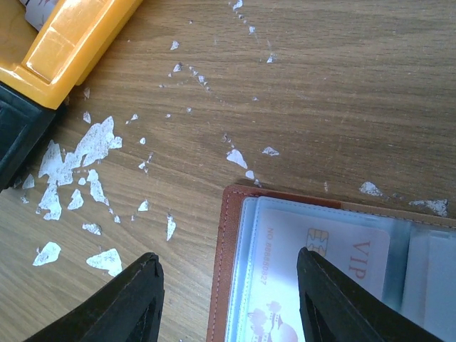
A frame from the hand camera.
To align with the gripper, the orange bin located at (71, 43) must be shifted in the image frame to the right.
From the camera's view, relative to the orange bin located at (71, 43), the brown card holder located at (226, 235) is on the right.
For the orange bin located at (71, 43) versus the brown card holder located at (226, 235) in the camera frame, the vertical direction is up.
